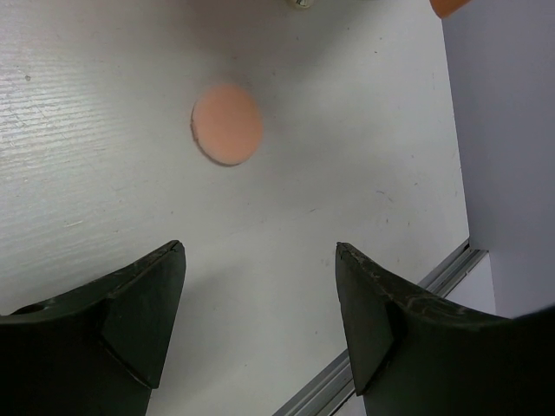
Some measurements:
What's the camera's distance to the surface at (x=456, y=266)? 21.2in
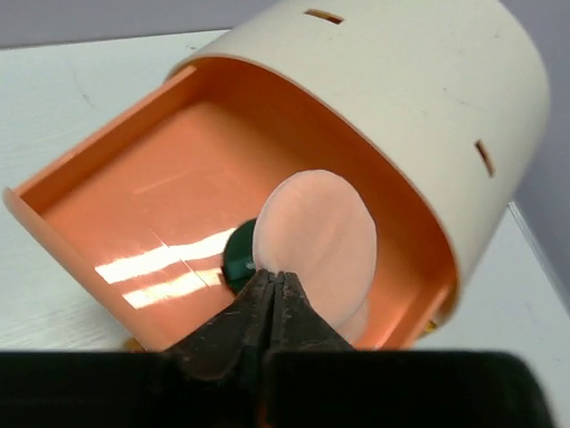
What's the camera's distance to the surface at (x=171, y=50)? 19.5in
